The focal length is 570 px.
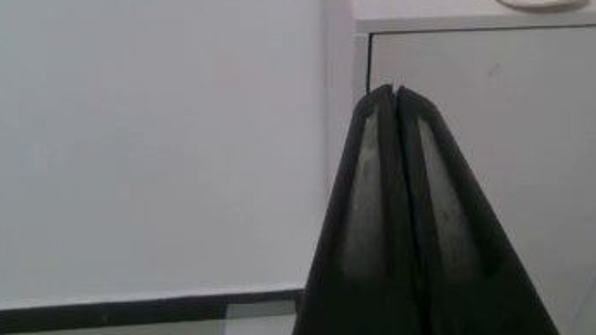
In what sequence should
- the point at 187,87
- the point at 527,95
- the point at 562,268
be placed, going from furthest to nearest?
the point at 187,87 > the point at 562,268 > the point at 527,95

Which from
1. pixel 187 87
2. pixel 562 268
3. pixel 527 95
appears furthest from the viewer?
pixel 187 87

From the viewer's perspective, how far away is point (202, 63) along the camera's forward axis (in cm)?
64.8

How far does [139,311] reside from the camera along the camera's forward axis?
3.075 feet

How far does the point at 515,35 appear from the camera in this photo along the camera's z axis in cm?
33.3

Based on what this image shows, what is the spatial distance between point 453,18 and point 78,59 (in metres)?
0.461

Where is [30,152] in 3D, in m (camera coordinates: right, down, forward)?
(-0.329, -0.020, 0.721)

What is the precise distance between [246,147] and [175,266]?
0.264 m

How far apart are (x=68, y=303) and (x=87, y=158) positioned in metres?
0.312

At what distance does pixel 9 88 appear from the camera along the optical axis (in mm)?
659

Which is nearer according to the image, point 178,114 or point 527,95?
point 527,95

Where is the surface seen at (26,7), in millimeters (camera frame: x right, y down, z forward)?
(-280, -166, 595)

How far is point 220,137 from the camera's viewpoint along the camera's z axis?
28.23 inches

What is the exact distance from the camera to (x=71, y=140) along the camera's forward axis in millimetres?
711

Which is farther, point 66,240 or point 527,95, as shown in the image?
point 66,240

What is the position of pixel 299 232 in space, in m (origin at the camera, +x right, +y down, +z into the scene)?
(0.002, 0.095, 0.851)

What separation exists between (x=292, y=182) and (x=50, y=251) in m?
0.366

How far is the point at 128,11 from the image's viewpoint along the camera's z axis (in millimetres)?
603

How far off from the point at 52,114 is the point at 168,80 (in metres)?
0.145

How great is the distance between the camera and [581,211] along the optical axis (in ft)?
1.516

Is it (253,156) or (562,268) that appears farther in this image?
(253,156)

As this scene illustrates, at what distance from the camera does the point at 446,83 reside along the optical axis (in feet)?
1.160

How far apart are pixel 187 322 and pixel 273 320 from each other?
0.466 ft
